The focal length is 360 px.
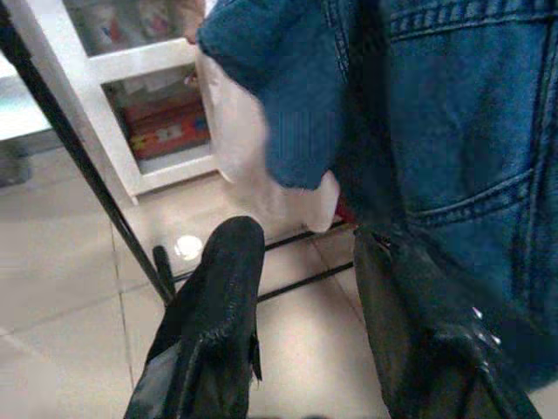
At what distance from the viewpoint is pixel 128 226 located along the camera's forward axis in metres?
0.569

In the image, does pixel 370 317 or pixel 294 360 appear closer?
pixel 370 317

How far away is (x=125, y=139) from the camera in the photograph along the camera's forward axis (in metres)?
0.916

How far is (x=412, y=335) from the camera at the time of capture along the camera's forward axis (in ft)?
0.201

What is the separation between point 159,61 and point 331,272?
63.9 centimetres

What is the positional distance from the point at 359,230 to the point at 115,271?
95.3cm

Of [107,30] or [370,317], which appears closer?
[370,317]

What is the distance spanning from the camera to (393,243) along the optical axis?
7.8 cm

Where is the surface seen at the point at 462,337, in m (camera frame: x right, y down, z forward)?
(0.029, 0.020, 0.056)

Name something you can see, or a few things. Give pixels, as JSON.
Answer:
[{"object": "denim", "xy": [454, 130]}]

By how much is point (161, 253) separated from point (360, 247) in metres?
0.902

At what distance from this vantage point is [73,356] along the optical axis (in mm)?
802

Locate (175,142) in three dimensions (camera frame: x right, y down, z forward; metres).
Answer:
(-0.319, -0.200, 1.065)

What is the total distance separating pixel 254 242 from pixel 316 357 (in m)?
0.776

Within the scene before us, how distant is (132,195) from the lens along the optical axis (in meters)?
1.001

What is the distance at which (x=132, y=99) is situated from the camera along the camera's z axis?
89.5cm

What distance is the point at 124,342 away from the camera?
81.4 cm

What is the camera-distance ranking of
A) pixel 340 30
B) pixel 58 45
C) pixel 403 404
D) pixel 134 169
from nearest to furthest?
1. pixel 403 404
2. pixel 340 30
3. pixel 58 45
4. pixel 134 169
